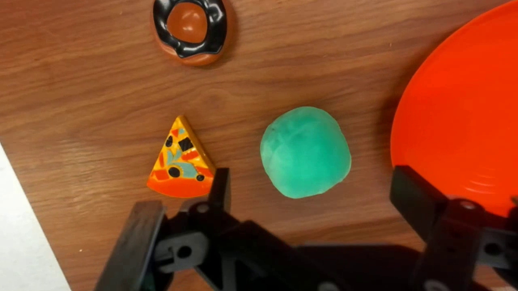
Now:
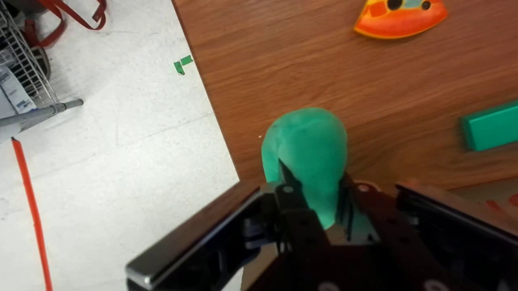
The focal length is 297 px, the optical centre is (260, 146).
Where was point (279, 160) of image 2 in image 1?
moved
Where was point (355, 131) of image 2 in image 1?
hidden
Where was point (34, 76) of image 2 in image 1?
out of view
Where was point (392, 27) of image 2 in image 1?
[173, 187]
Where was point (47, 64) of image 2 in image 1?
out of view
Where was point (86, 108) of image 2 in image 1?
out of view
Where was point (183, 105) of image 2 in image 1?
hidden
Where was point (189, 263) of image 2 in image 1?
on the gripper
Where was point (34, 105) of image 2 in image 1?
out of view
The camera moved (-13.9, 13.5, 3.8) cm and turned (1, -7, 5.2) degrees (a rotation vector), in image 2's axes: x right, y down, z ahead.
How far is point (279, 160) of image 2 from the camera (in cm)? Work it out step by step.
Match in image 1: it moved, so can't triangulate
Estimated depth ≈ 16.0 cm
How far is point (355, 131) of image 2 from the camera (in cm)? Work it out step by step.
Match in image 1: hidden, so can't triangulate
Estimated depth ≈ 26.8 cm
